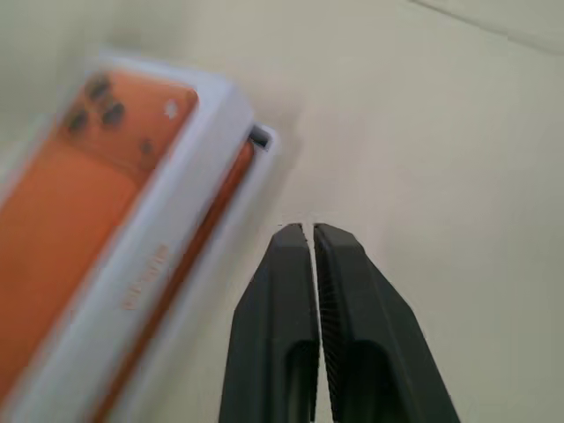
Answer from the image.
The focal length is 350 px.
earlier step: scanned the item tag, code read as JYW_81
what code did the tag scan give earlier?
JYW_81
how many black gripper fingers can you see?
two
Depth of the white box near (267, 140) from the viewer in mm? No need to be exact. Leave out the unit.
179
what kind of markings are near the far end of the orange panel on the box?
dark round spots
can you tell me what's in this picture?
a blurry white box with an orange phone-like design on top lies on a pale surface, next to the dark fingers of a gripper.
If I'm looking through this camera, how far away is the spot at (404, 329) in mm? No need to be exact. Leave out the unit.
62
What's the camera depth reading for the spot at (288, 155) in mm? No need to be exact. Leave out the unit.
181
